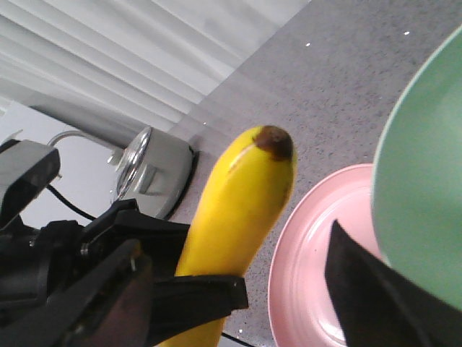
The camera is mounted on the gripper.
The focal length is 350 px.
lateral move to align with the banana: right 0.005 metres
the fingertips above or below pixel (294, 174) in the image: below
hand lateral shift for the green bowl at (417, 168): right 0.112 metres
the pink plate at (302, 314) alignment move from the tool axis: right 0.069 metres, down 0.195 metres
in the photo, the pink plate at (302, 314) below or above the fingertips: below
